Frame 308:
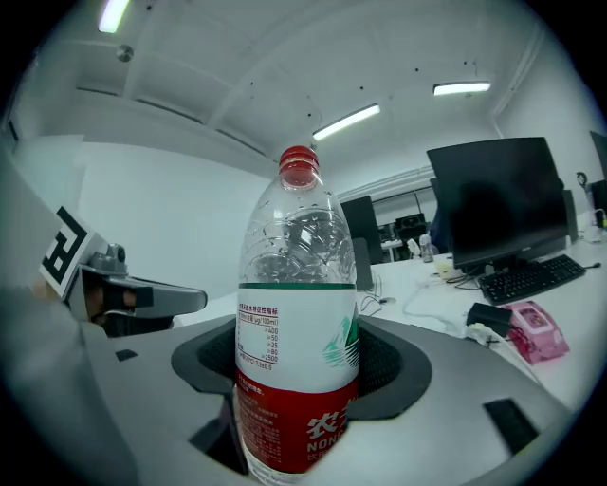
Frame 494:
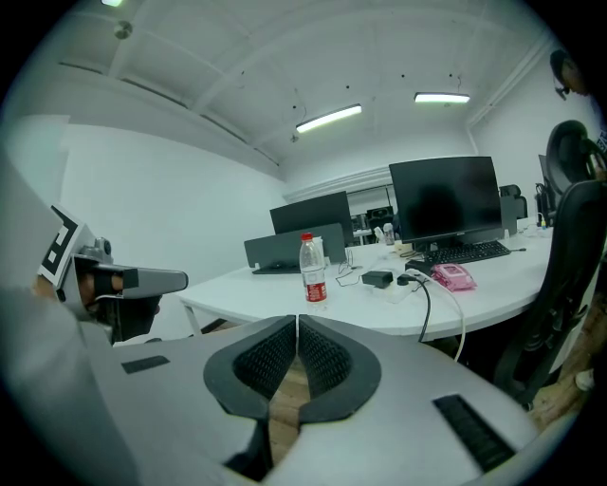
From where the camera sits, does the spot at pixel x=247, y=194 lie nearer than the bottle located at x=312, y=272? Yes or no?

No.

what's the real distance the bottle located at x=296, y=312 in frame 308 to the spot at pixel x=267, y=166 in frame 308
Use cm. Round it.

My estimate is 320 centimeters.

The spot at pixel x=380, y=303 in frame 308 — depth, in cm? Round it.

Estimated at 48 centimeters.

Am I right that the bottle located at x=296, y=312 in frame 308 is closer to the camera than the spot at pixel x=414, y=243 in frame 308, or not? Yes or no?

Yes.

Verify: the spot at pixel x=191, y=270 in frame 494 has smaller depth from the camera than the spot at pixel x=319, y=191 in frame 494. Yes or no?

Yes.

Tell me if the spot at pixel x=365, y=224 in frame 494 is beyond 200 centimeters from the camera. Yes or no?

Yes.

